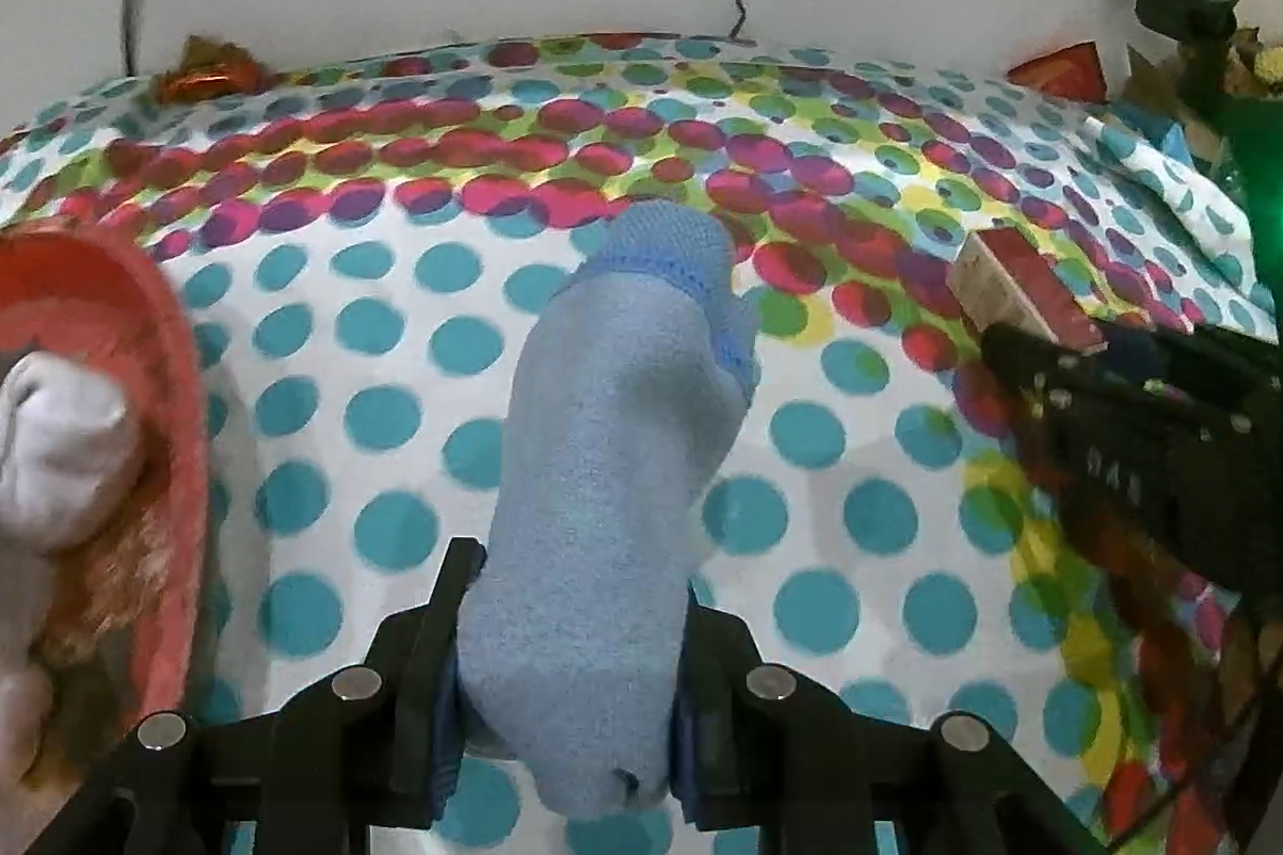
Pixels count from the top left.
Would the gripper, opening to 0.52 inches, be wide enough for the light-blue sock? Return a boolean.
false

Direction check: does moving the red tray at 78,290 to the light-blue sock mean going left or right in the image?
right

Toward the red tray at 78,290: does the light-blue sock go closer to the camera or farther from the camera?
farther

